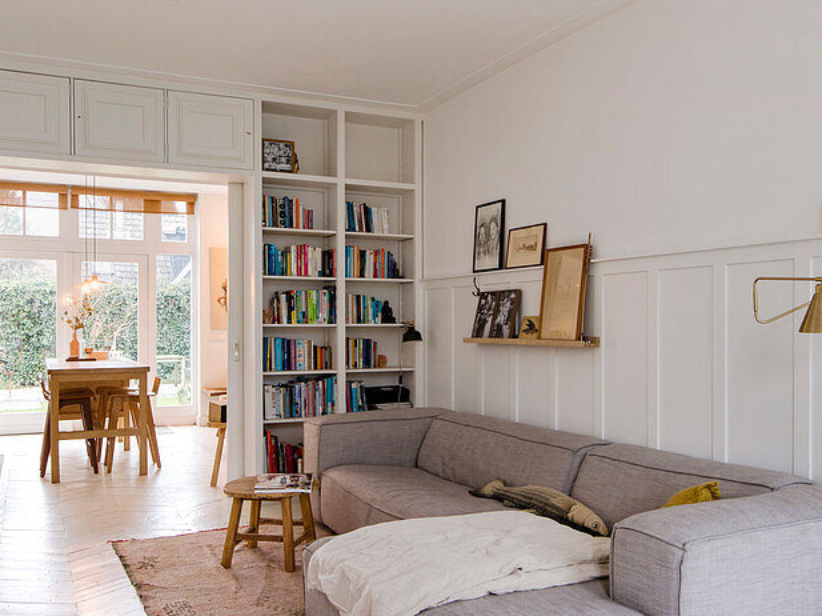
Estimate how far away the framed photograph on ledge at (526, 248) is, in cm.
455.1
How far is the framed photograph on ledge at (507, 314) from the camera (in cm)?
467.6
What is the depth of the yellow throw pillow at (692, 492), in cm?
277.7
